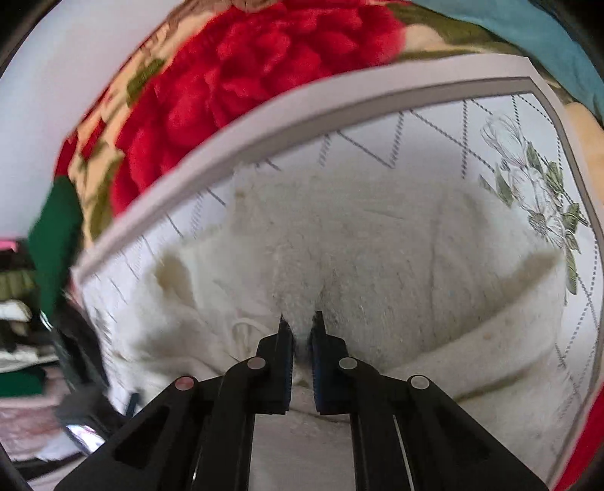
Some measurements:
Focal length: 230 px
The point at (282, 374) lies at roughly 0.07 m from the camera.
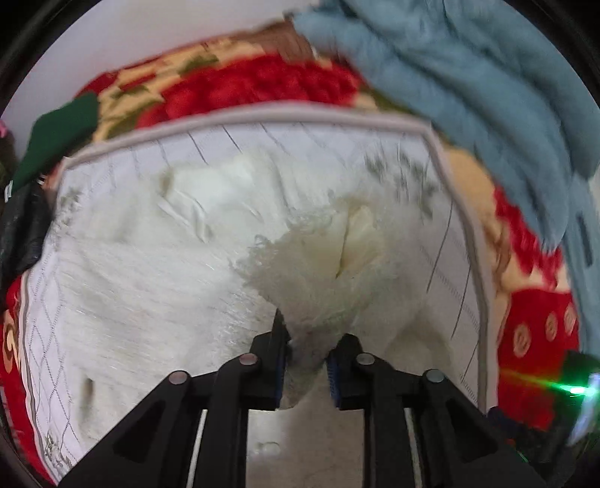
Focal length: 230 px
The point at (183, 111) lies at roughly 0.36 m from the camera.
